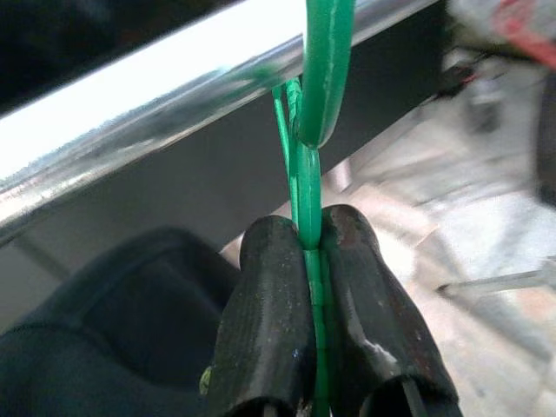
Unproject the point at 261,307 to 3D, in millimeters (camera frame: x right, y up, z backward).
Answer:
(-4, -17, -60)

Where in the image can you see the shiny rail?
(130, 96)

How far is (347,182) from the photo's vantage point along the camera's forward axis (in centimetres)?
112.8

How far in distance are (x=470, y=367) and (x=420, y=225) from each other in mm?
374

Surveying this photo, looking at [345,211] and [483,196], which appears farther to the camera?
[483,196]

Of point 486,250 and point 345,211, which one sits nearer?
point 345,211

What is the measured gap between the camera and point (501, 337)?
2.543 feet

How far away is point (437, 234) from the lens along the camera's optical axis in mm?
959

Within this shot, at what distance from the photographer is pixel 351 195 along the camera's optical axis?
3.630ft

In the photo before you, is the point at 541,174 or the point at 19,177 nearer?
the point at 19,177

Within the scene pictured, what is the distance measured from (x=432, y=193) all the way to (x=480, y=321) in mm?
389

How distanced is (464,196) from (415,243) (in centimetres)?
21.9

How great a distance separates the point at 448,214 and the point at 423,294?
26.1 centimetres

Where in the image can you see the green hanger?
[306,183]

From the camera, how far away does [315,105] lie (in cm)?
6.8

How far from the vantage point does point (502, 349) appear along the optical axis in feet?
2.49

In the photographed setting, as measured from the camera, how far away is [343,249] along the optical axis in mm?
73

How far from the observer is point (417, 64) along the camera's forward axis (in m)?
0.89

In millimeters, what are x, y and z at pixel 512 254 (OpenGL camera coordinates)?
(568, -121, -885)
